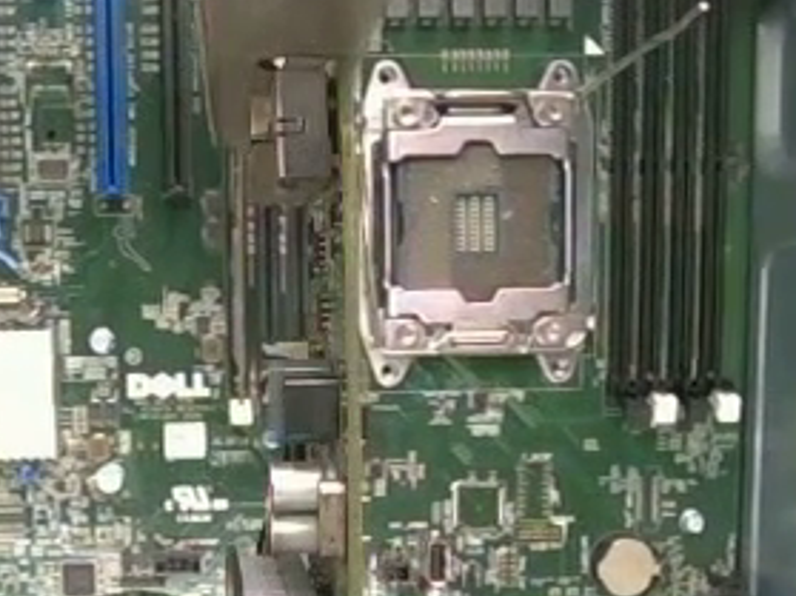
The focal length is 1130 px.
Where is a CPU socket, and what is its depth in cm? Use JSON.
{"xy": [477, 183], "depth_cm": 35.8}
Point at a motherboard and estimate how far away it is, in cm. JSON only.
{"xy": [72, 392], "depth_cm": 36.4}
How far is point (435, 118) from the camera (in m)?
0.355
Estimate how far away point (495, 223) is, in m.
0.360
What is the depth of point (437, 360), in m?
0.366
